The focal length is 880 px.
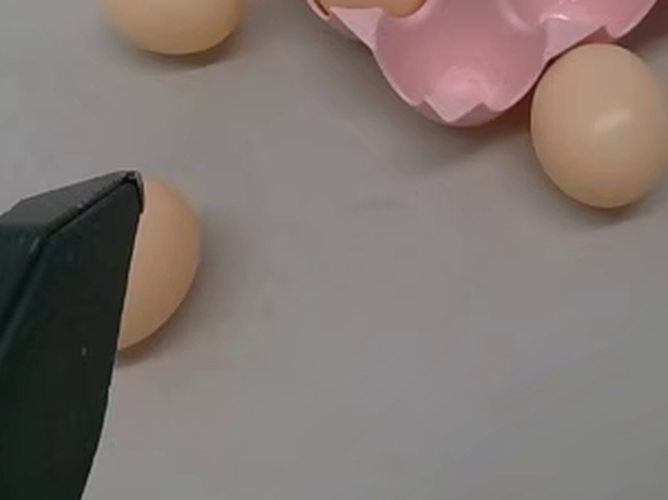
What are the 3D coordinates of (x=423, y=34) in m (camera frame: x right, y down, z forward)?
(0.027, -0.064, 0.254)

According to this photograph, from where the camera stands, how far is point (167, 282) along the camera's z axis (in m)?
0.213

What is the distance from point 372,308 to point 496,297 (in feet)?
0.104

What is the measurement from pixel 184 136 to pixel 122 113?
2.3 cm

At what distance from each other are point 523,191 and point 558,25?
5.0 cm

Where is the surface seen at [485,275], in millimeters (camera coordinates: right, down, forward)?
(39, 6, 228)

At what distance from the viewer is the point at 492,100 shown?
0.251 meters

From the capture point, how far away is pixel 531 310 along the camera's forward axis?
0.723ft

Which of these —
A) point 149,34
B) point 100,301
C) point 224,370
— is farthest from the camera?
point 149,34

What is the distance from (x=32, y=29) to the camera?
30.0cm

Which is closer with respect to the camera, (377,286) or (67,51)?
(377,286)

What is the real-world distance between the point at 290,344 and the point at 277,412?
0.060 ft

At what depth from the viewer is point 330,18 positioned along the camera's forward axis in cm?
25.8

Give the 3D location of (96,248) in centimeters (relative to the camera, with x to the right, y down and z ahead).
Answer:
(-2.4, 0.0, 8.8)

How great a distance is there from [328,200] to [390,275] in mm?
31

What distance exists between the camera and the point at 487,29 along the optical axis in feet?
0.833

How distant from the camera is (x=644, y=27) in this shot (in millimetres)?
277

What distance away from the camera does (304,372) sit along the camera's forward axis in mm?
217

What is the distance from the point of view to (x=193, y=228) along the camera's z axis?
22.3 centimetres

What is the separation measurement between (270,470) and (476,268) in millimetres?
73

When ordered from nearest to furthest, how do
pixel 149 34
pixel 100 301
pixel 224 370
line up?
pixel 100 301, pixel 224 370, pixel 149 34

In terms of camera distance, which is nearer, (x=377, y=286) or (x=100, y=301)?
(x=100, y=301)
